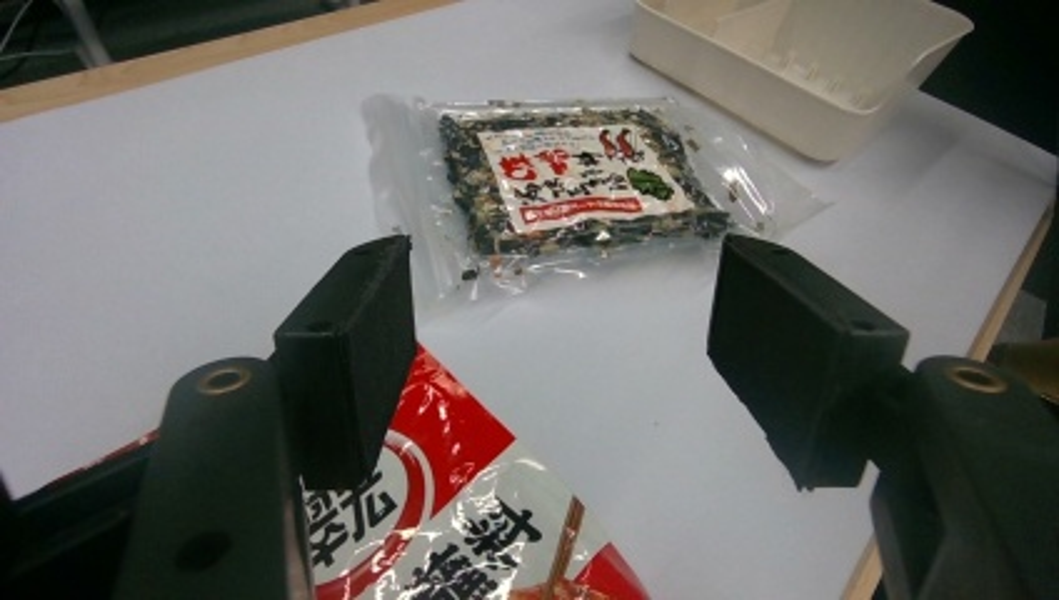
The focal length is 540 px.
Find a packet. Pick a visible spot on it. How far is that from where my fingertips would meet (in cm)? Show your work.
Where the fingertips would meet: pixel (553, 277), depth ≈ 10.8 cm
Packet: pixel (530, 188), depth ≈ 33.5 cm
Ahead = object depth − fingertip depth = 33.5 − 10.8 = 22.7 cm
Right of the fingertips ≈ -0.4 cm
Down from the fingertips ≈ -6.4 cm
Total distance = √(ahead² + right² + down²) = √(22.7² + (-0.4)² + (-6.4)²) = 23.6 cm
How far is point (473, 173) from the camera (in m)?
0.34
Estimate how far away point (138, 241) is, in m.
0.29
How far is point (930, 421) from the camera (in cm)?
6.4
